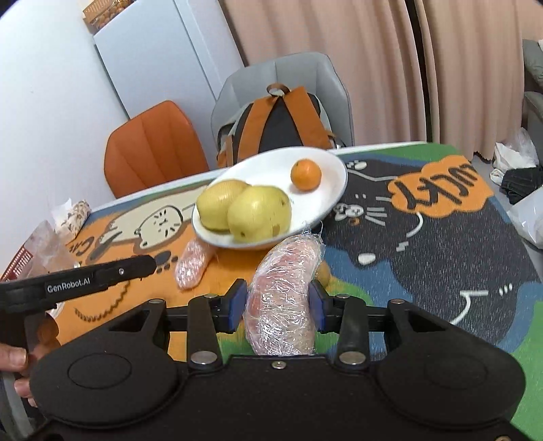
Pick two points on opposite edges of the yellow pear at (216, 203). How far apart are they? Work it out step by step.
Physical size ≈ 6.6 cm
Endpoints: (205, 227), (229, 179)
Size in pixels = sqrt((229 - 205)^2 + (227 - 179)^2) = 54 px
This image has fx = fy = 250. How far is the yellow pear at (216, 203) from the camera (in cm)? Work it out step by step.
Distance = focal length * physical size / size in pixels = 250 * 6.6 / 54 = 30.6 cm
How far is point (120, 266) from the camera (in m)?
0.163
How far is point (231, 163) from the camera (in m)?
0.708
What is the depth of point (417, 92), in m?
1.142
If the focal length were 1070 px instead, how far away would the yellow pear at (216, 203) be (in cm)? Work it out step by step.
Distance = focal length * physical size / size in pixels = 1070 * 6.6 / 54 = 130.8 cm
